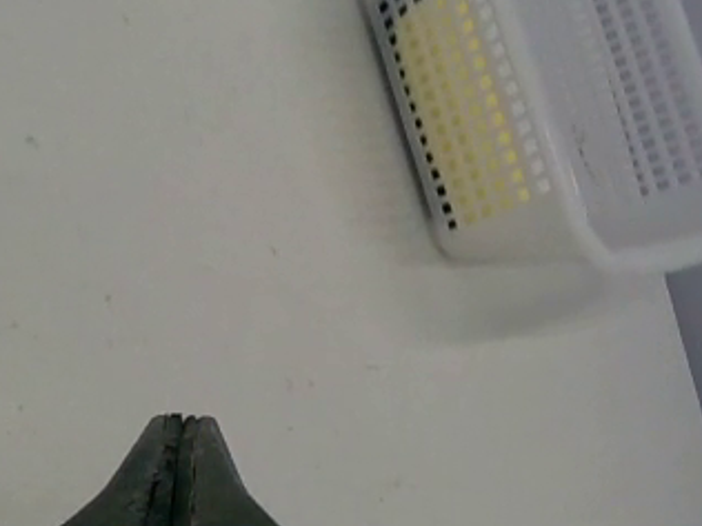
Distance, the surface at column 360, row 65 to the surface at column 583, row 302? 243 mm.
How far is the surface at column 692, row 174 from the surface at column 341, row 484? 383 mm.
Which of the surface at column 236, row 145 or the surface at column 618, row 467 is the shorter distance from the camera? The surface at column 236, row 145.
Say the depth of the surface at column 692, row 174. 650 mm.
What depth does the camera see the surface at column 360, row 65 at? 520 mm.
